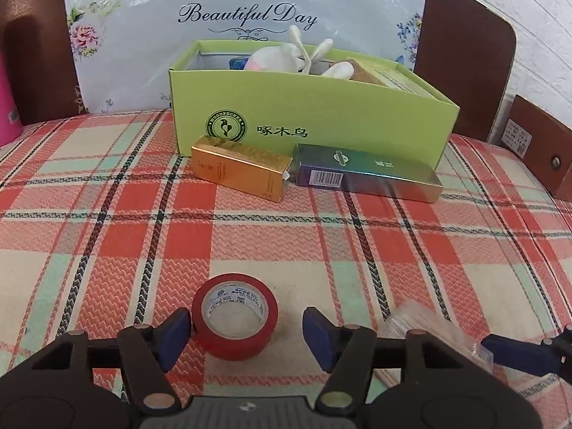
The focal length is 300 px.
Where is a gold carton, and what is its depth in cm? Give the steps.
Pixel: (243, 167)
Endpoints: (231, 188), (244, 144)
Span in pixels = sqrt((244 - 231)^2 + (188 - 144)^2) = 46 px
True span ≈ 3.7 cm
Distance = focal length * true span / span in pixels = 300 * 3.7 / 46 = 24.1 cm
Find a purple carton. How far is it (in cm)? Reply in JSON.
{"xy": [364, 173], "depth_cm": 23.9}
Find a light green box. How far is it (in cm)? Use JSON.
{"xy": [312, 100], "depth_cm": 22.9}
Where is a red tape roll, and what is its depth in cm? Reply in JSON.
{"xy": [235, 322], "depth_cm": 15.2}
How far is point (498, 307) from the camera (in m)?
0.17
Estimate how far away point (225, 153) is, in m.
0.23
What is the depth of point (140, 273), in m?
0.19
